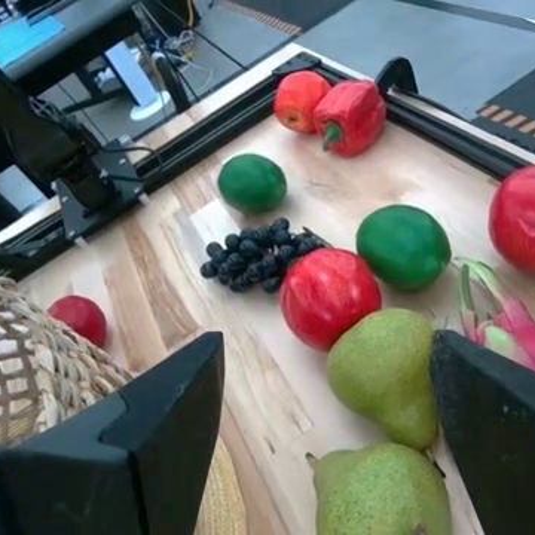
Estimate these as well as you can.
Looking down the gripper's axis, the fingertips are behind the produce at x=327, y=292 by 238 millimetres.
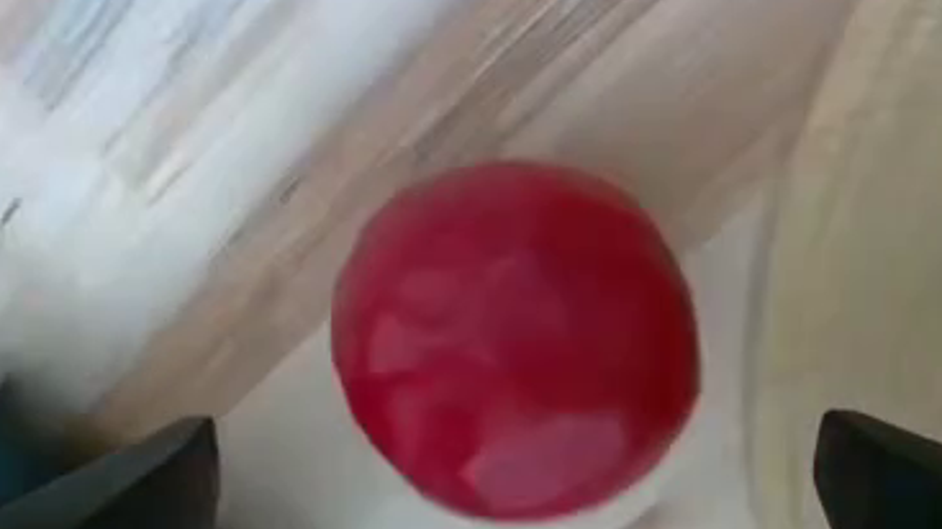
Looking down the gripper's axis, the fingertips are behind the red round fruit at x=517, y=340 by 30 millimetres.
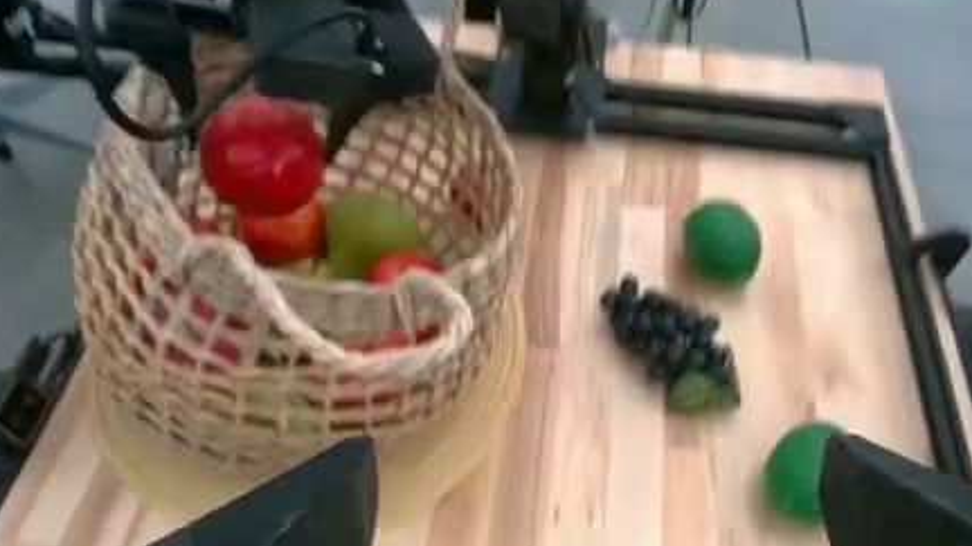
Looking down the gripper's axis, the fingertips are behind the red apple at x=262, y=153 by 390 millimetres.
